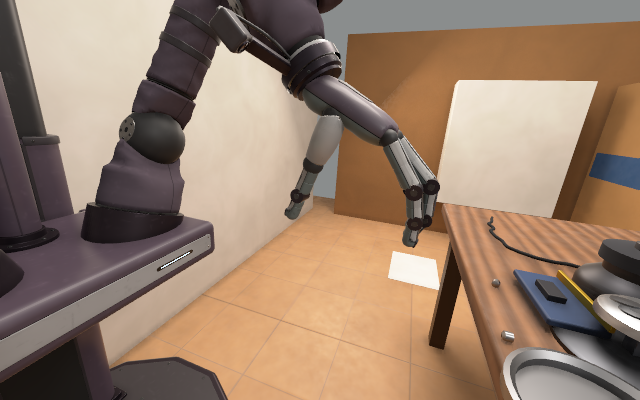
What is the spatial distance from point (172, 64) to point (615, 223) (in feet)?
9.01

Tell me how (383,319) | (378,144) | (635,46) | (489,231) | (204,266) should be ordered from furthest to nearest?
(635,46) > (204,266) > (383,319) > (489,231) > (378,144)

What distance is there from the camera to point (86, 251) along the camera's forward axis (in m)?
0.42

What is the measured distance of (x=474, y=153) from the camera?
7.293ft

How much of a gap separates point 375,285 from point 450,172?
127.2 cm

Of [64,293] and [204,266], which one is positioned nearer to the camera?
[64,293]

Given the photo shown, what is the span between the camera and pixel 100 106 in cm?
92.8

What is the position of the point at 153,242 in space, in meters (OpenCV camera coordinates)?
(-0.301, 0.077, 0.467)

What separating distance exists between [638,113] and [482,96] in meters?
0.96

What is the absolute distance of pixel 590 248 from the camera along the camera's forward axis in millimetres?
823

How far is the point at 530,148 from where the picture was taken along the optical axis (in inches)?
81.99

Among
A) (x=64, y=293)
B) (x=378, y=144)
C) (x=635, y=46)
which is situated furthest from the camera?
(x=635, y=46)

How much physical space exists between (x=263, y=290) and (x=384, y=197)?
1.73 m

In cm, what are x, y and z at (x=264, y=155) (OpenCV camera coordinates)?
(-43.2, -34.7, 201.4)

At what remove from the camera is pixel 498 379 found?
39.0 centimetres

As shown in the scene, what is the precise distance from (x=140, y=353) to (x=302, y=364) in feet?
2.42

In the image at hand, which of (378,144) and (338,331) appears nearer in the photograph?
(378,144)

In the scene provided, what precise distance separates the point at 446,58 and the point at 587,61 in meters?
1.03

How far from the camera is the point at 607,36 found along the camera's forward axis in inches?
77.69

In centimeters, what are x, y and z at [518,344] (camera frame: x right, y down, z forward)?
(33.0, 24.0, 43.0)

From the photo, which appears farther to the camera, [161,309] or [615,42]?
[615,42]

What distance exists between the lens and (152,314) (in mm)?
1269

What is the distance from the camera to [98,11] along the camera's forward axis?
34.65 inches
